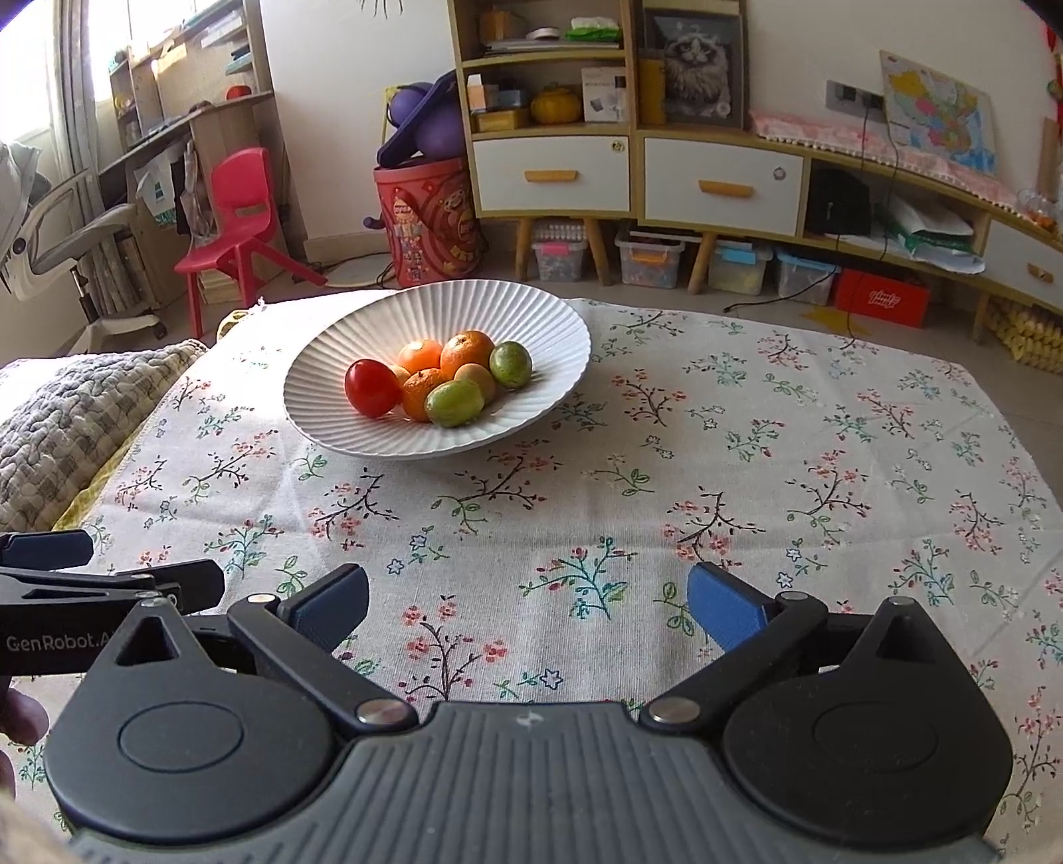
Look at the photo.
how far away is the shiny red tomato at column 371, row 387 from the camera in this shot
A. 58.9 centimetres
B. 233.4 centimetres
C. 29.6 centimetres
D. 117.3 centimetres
C

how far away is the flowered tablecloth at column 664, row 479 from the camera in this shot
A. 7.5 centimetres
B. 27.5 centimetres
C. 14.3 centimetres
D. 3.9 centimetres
B

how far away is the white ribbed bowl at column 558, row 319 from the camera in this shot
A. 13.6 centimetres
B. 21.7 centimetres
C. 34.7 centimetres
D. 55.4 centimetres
C

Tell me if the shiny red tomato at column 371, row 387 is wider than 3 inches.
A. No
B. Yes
A

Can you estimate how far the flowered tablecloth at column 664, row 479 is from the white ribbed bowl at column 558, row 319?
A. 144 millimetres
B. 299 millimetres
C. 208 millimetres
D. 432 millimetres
A

